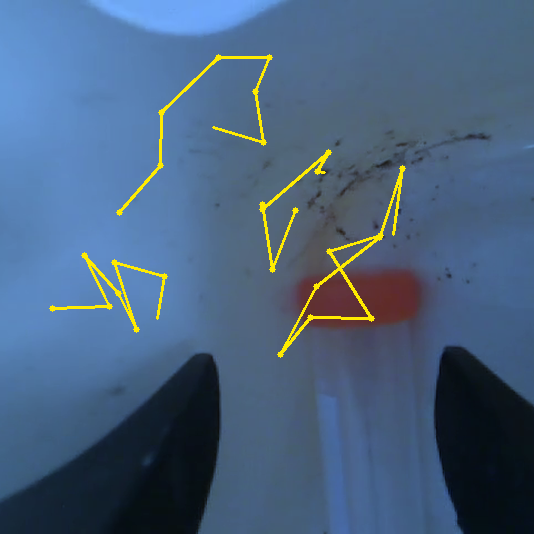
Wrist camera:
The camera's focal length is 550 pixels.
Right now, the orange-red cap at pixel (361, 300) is 4 centimetres from the gripper tips.
